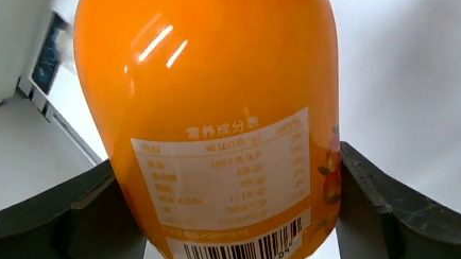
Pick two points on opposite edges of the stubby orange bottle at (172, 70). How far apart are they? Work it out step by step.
Actual size ≈ 5.9 cm
Edges: (80, 77), (336, 60)
Apparent size = √((336 − 80)² + (77 − 60)²) = 257 px
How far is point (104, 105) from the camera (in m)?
0.090
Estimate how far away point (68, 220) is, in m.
0.082
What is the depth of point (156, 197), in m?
0.098
